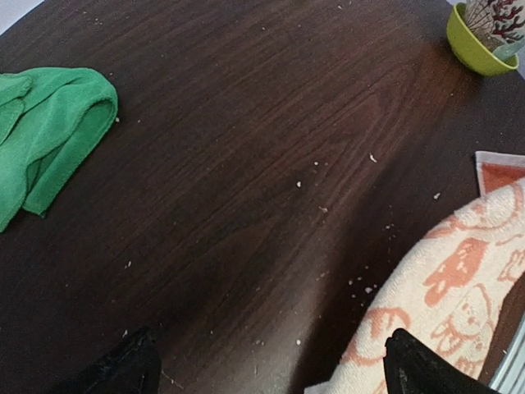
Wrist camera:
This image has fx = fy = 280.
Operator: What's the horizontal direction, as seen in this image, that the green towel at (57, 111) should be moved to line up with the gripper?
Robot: right
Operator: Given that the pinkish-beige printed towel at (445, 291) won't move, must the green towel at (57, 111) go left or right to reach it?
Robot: right
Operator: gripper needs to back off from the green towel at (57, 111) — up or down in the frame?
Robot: down
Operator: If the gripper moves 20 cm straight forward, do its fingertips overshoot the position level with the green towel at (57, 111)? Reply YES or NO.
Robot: YES
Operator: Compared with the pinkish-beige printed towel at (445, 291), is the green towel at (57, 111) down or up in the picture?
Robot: up
